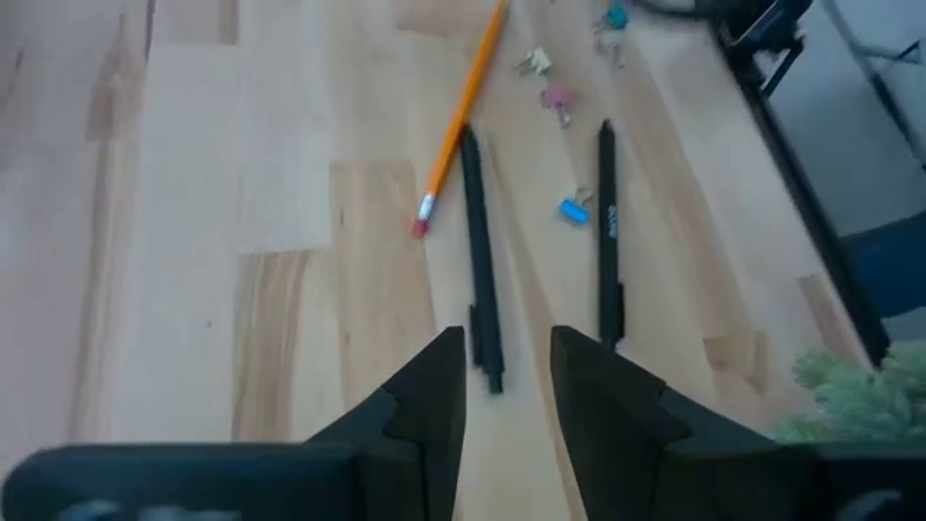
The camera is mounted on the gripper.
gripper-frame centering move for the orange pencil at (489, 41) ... Right: 0.3 cm and up: 8.7 cm.
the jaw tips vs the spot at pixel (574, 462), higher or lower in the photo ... Higher.
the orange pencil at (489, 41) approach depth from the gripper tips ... 22.5 cm.
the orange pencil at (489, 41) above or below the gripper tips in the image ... Above.
